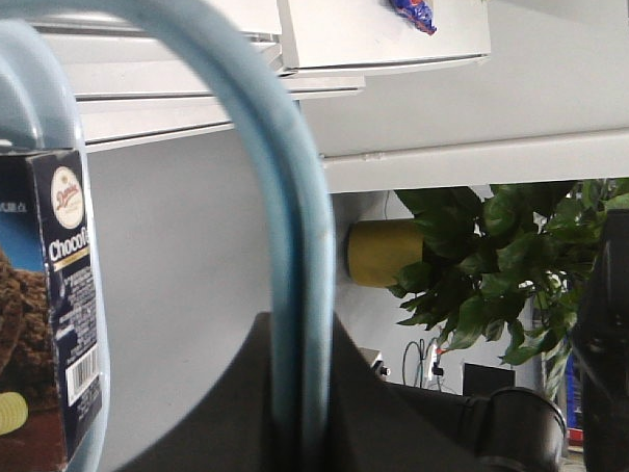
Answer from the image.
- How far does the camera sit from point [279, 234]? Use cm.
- approx. 8.5 centimetres
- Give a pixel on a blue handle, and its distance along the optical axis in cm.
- [288, 229], 8.4 centimetres
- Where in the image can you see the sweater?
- no sweater in view
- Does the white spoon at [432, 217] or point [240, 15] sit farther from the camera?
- not found
